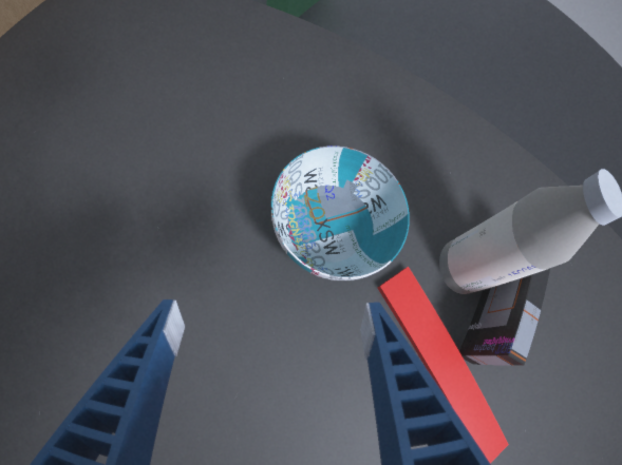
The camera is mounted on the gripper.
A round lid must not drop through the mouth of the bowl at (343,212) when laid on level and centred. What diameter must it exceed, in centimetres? 10.3 centimetres
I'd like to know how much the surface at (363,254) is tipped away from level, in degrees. 48°
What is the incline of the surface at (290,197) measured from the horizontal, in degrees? 54°
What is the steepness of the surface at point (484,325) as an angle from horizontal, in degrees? 90°
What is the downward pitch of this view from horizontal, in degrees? 70°
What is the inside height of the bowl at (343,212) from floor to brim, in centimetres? 4.6 centimetres
